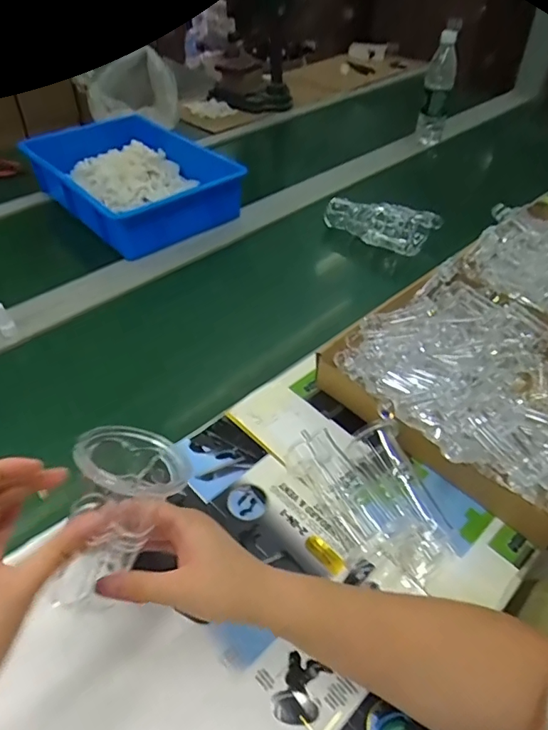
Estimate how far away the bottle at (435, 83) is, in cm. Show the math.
Edge pixels: (449, 23), (424, 146)
Actual span ≈ 30.1 cm
Span in the image = √((449 - 424)² + (146 - 23)²) = 126 px
Focal length ≈ 480 px
Depth = focal length × actual span / span in the image = 480 × 30.1 / 126 = 114.7 cm
